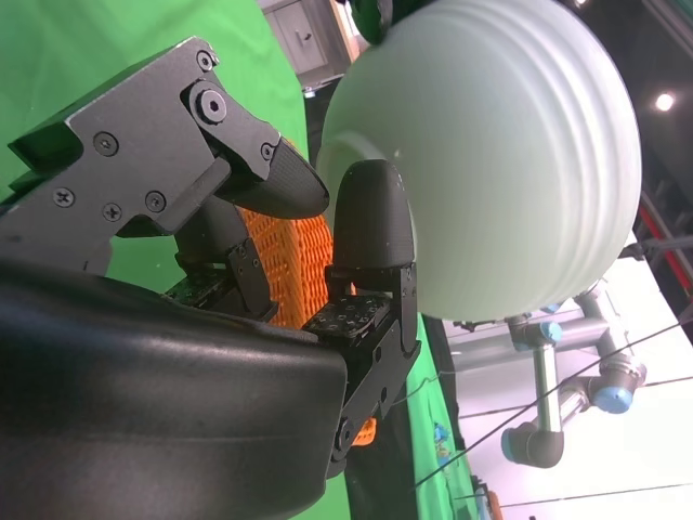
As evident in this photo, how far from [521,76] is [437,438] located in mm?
926

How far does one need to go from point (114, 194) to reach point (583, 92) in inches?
6.98

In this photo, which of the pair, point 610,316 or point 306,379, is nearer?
point 306,379

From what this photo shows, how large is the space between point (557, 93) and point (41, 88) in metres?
0.283

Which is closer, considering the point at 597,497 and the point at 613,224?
the point at 613,224

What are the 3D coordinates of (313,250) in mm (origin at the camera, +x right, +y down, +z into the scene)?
(-49, -10, 542)

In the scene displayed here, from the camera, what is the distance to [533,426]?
1447 mm

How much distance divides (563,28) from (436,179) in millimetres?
84

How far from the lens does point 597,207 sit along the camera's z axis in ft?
0.604

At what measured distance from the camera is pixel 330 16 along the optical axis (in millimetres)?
2191

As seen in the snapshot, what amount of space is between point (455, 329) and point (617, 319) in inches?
26.03

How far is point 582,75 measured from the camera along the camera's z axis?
0.572ft

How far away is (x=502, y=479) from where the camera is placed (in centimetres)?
187.0

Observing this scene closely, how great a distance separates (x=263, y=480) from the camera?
0.088m

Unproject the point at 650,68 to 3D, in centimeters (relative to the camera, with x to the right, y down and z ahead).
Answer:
(278.4, -177.2, 388.8)

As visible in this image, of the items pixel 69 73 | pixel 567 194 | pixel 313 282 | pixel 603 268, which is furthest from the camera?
pixel 313 282

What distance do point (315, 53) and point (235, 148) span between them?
2.480 m

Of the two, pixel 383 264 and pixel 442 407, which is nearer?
pixel 383 264

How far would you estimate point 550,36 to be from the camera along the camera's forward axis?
17.8 centimetres

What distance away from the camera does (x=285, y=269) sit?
0.355m

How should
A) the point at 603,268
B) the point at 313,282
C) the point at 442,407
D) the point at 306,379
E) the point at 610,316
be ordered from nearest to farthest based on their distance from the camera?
1. the point at 306,379
2. the point at 603,268
3. the point at 313,282
4. the point at 442,407
5. the point at 610,316

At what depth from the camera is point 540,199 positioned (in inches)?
7.08

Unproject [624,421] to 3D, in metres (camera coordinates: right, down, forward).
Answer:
(1.177, 0.705, 1.801)
